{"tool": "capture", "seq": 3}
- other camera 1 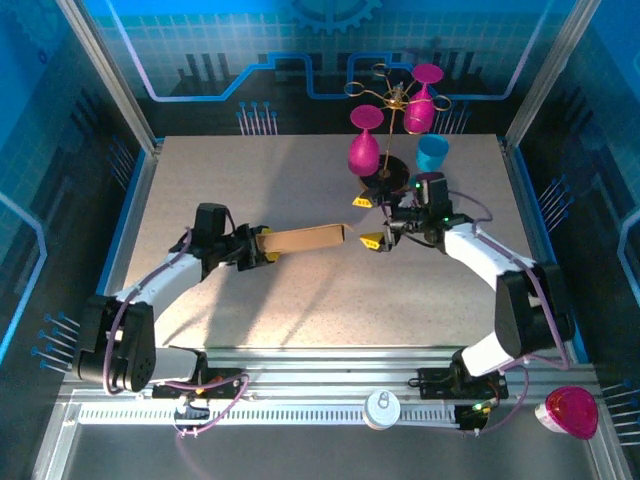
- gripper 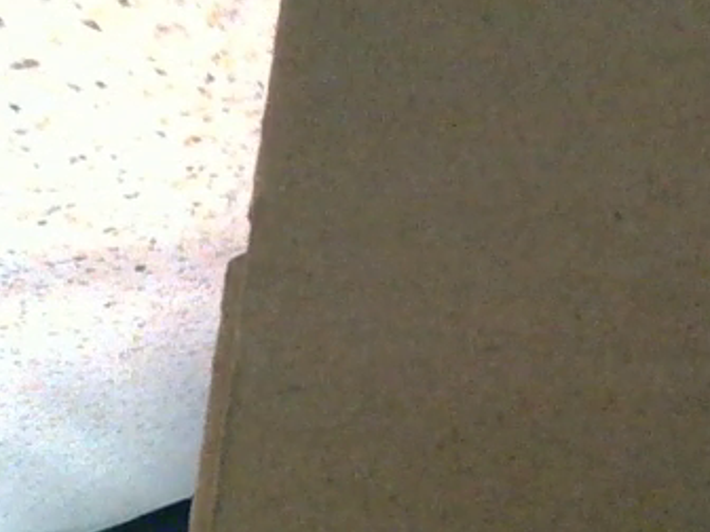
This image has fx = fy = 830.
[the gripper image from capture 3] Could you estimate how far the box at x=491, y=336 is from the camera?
Looks like 62 mm.

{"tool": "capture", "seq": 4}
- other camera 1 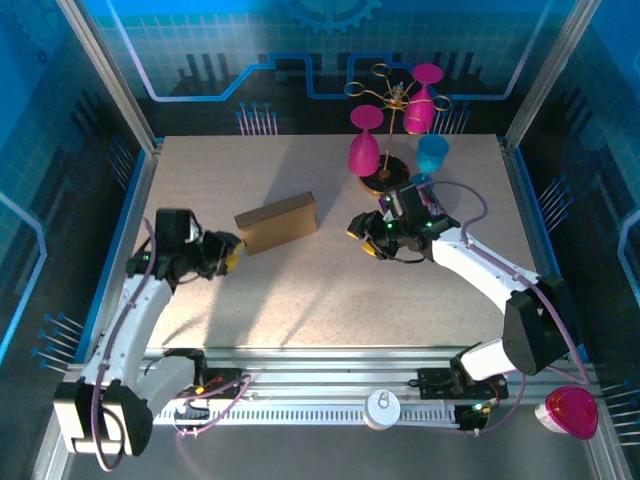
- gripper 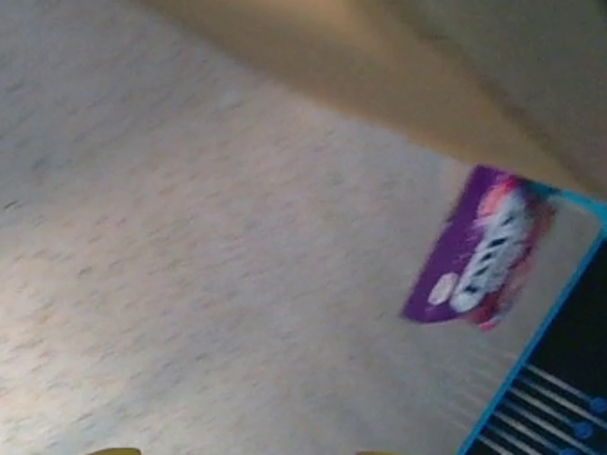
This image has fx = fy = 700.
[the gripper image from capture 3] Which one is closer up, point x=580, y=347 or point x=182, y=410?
Point x=580, y=347 is nearer.

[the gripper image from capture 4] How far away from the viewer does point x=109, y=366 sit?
Approximately 308 mm.

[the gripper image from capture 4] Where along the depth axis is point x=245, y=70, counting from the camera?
I'd say 299 mm.

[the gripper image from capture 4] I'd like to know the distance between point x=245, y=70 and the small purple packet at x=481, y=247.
Roughly 291 mm.

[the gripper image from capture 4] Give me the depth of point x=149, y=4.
Depth: 231 mm.

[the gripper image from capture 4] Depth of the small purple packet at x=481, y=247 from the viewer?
Around 530 mm.

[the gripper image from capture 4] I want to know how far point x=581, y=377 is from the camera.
It's roughly 883 mm from the lens.

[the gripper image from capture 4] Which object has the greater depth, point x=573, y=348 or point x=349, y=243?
Point x=573, y=348, by depth.

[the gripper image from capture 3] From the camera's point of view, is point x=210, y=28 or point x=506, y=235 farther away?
Probably point x=210, y=28.

